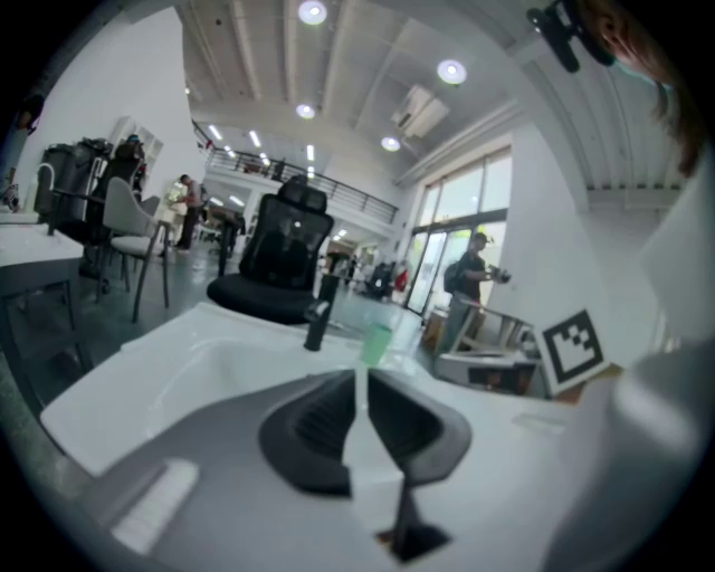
Estimate how far from the lens pixel [412, 248] is. A rough figure will do. Answer: 520 centimetres
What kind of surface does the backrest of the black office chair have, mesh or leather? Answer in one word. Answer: Mesh
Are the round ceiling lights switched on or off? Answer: Switched on
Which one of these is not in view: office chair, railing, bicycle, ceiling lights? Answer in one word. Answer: Bicycle
Give me the difference in range between pixel [456, 251] and the cup seen at [379, 341], the first being farther. A rough figure will do. Answer: 319 centimetres
Along the viewing direction, how far away is pixel [492, 318]? A rough figure will do. Answer: 206 centimetres
